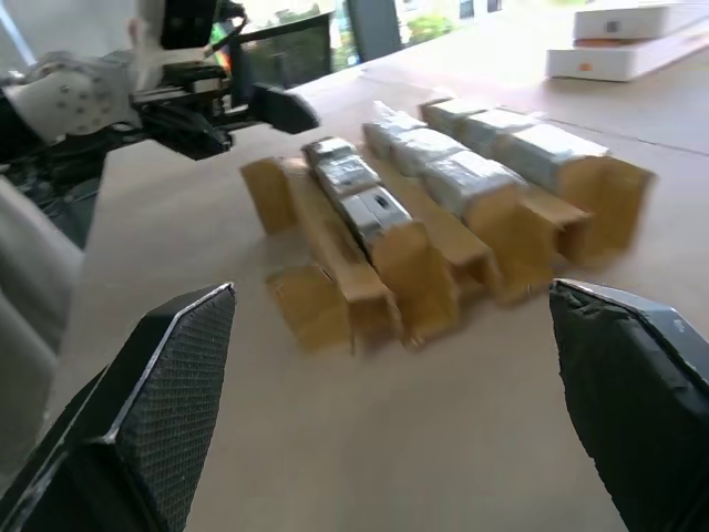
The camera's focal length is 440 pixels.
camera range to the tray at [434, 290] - 19.0 cm
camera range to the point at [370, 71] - 64.2 cm
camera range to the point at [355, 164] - 25.7 cm
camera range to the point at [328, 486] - 14.3 cm
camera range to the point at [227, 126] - 33.7 cm
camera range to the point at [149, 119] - 29.1 cm
